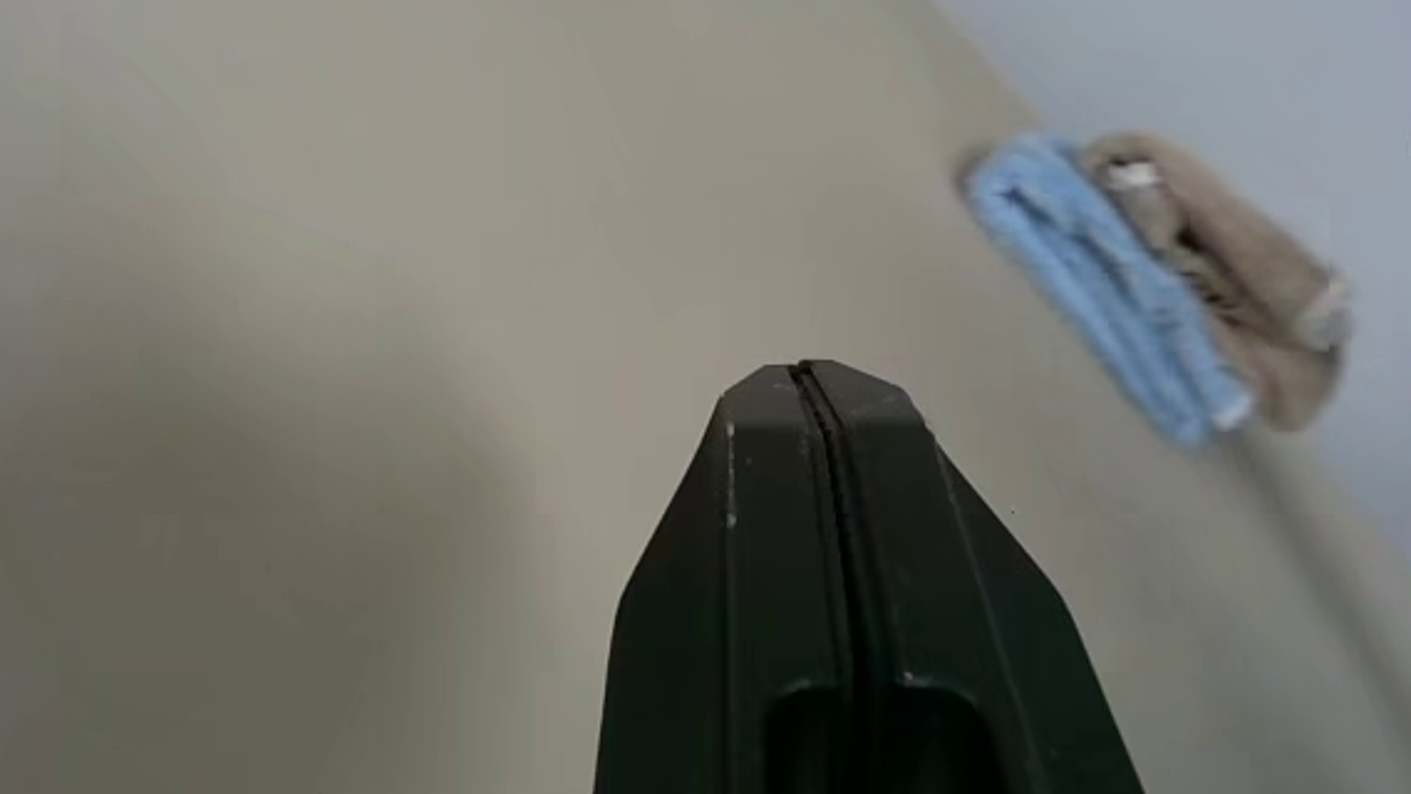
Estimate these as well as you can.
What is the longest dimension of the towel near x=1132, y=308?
17.3 cm
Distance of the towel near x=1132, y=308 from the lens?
47.6 cm
